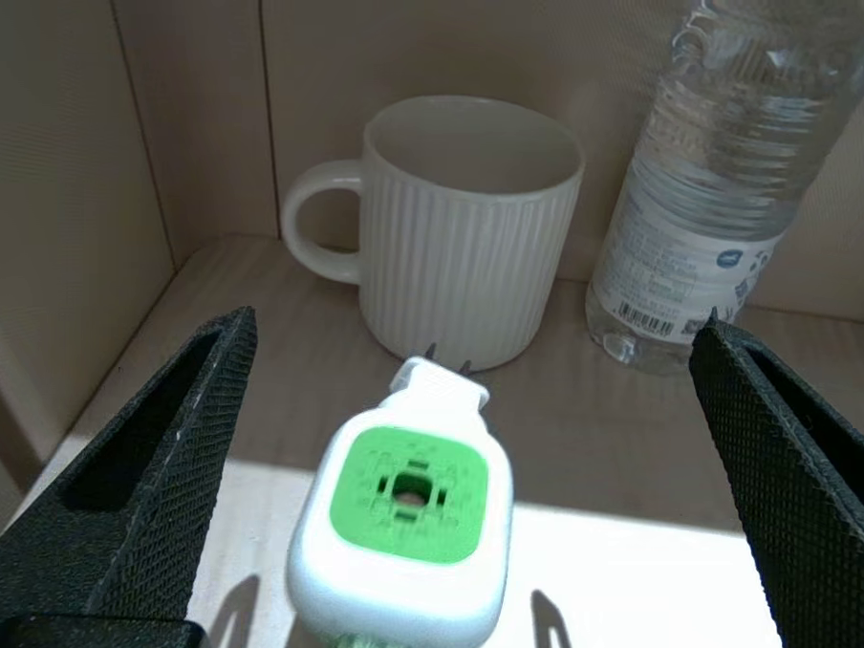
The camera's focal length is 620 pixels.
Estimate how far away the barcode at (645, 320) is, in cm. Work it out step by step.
Actual size ≈ 2.6 cm
Edges: (618, 309), (670, 331)
Apparent size = √((670 − 618)² + (331 − 309)²) = 56 px
Distance from the camera = focal length × actual size ÷ apparent size = 620 × 2.6 ÷ 56 = 28.8 cm
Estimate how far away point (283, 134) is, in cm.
31.4
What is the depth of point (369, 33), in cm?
28.1
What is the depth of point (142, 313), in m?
0.303
